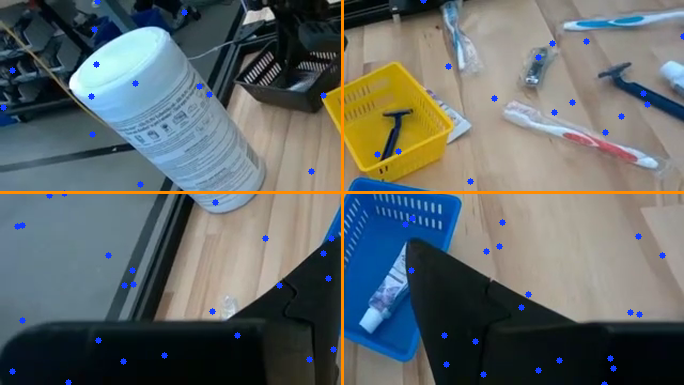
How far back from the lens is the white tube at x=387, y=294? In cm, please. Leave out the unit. 32.6
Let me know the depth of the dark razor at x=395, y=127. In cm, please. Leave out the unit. 45.4
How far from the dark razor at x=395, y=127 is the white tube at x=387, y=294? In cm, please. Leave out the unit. 22.5
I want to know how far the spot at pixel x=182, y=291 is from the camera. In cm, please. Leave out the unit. 42.0
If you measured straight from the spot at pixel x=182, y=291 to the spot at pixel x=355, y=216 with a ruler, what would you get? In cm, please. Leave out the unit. 23.5
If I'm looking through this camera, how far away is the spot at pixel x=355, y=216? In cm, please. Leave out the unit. 37.3
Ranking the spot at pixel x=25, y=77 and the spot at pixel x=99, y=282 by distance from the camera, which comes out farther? spot at pixel x=25, y=77
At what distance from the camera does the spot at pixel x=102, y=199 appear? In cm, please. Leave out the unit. 192.1
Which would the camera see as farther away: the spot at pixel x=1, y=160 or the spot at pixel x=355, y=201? spot at pixel x=1, y=160
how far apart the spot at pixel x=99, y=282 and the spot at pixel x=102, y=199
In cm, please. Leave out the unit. 56.1
